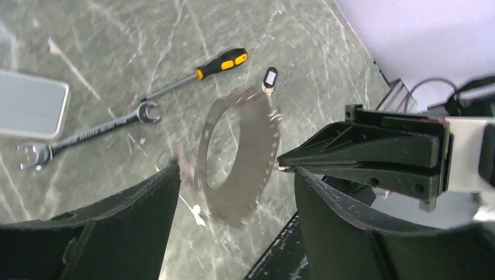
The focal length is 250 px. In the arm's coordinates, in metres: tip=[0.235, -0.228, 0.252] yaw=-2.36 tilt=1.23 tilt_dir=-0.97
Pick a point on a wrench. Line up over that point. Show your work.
Wrench: pixel (45, 151)
Where the gripper would land: (164, 198)
Offset right in the picture ≈ -0.144 m
Offset up in the picture ≈ 0.048 m
Picture right, in the arm's axes = (cos(yaw), sin(yaw)) = (cos(-2.36), sin(-2.36)) = (-0.710, -0.704)
Picture up, in the arm's axes = (-sin(yaw), cos(yaw)) = (0.704, -0.710)
Move = offset right × picture right + offset up × picture up = -0.144 × (-0.710, -0.704) + 0.048 × (0.704, -0.710) = (0.136, 0.067) m
Goal = tip + move = (0.235, -0.228) + (0.136, 0.067) = (0.371, -0.161) m
Length of the move = √(0.136² + 0.067²) = 0.152 m
Lined up before the move (within 0.02 m)? 0.152 ≥ 0.02, so no
